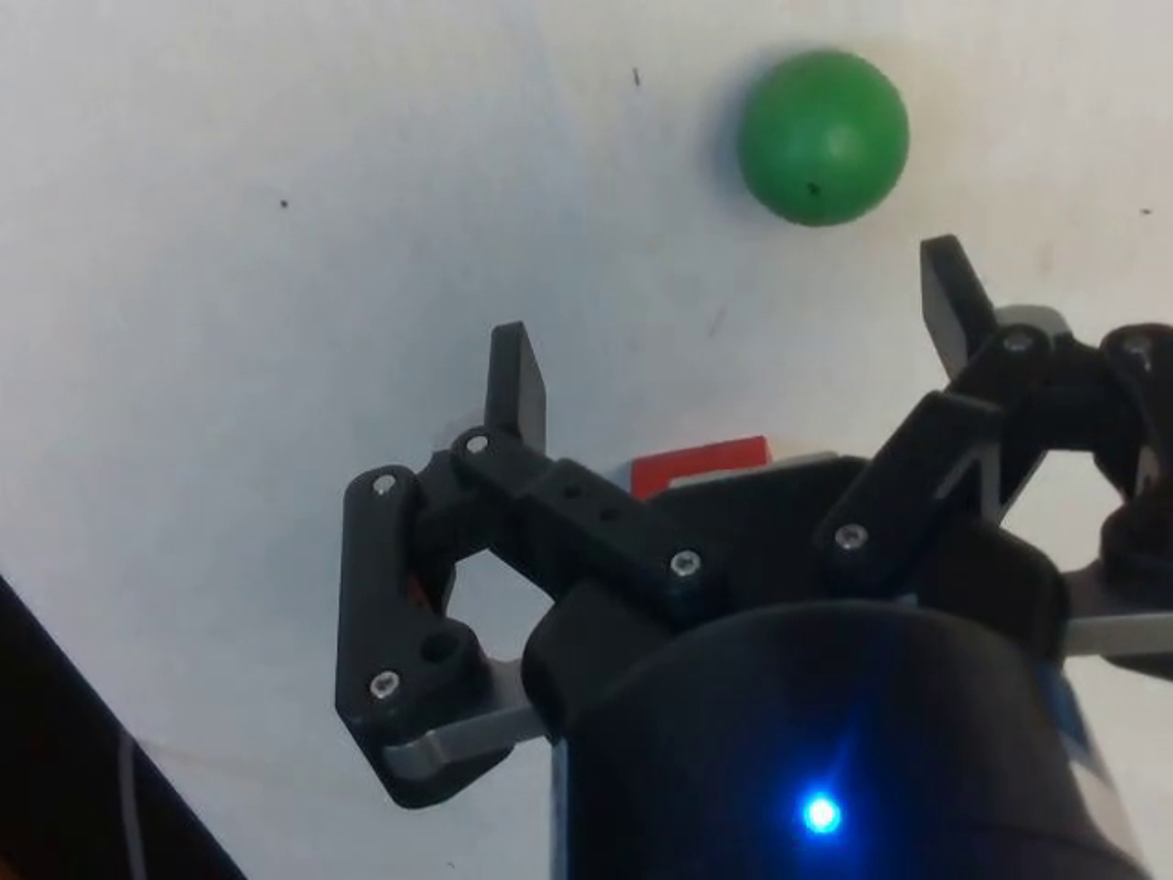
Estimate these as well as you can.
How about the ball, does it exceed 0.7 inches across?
Yes.

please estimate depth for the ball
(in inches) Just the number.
10.7

